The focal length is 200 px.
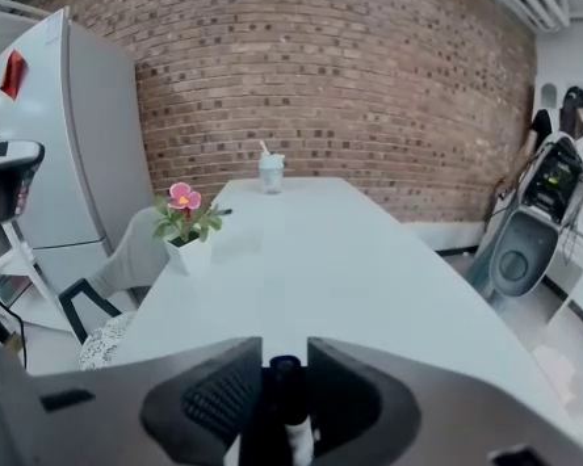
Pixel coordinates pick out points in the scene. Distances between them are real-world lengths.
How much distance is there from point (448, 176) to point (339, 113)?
1.027 m

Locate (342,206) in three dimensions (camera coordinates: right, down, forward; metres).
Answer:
(0.175, -0.091, 0.675)

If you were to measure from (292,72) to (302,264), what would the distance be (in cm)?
105.4

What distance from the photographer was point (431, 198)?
1.394 meters

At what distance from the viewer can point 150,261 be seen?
56.9 centimetres

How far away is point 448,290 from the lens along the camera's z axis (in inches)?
12.36

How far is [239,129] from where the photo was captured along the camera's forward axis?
1.012 metres

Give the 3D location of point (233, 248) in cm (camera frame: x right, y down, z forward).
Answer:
(-13.2, 3.5, 43.5)

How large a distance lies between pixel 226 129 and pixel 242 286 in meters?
0.988

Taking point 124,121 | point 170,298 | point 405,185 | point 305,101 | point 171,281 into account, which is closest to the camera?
point 170,298

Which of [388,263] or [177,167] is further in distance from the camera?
[177,167]

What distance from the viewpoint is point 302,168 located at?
117.0 centimetres

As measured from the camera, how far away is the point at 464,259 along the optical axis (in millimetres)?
1645

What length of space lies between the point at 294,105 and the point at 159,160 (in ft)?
2.771

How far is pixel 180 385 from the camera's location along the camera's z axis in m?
0.053

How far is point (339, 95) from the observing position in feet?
3.236

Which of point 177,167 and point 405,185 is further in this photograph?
point 405,185

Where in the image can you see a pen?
[286,404]
